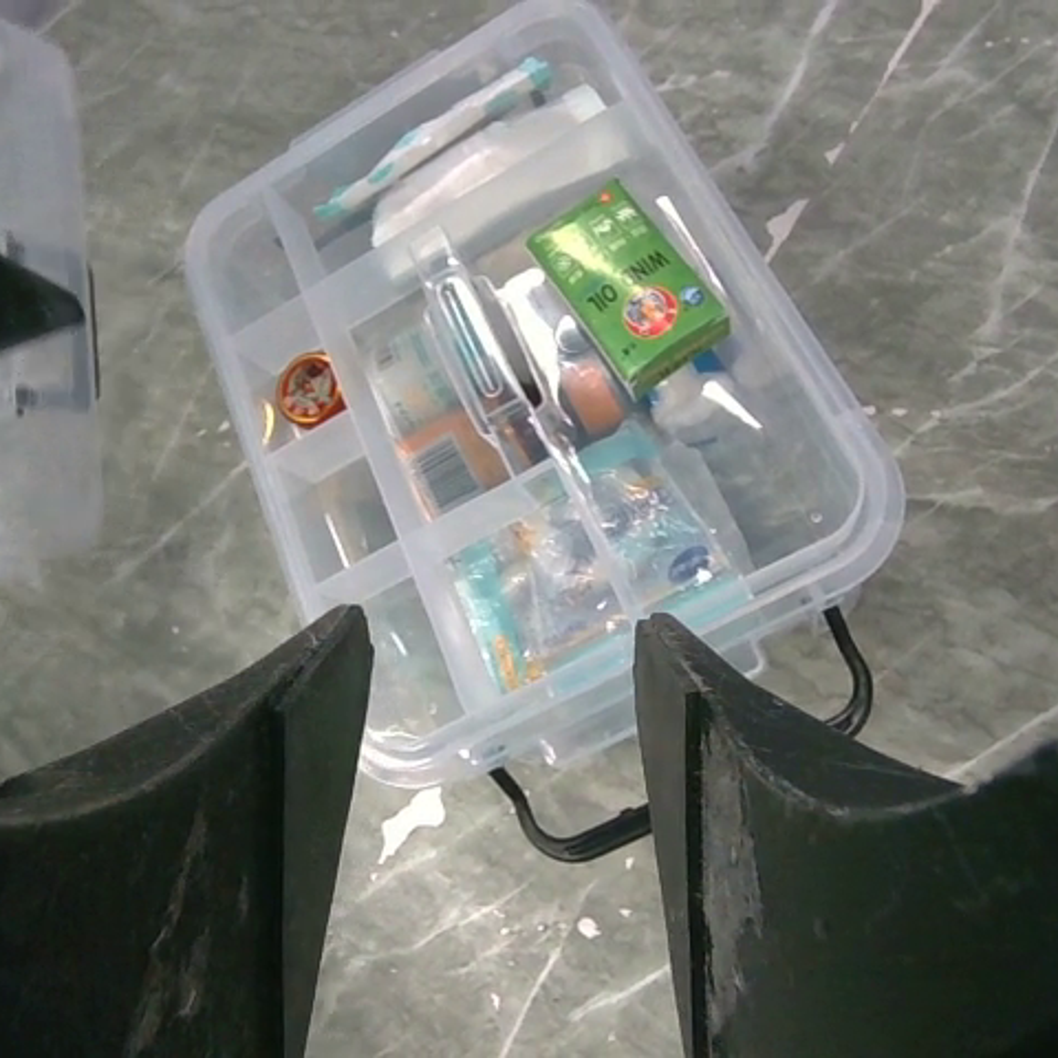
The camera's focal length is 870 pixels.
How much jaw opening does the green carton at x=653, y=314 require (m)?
The estimated width of the green carton at x=653, y=314 is 0.033 metres.
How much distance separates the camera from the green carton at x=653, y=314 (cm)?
The green carton at x=653, y=314 appears at a camera distance of 23.9 centimetres.
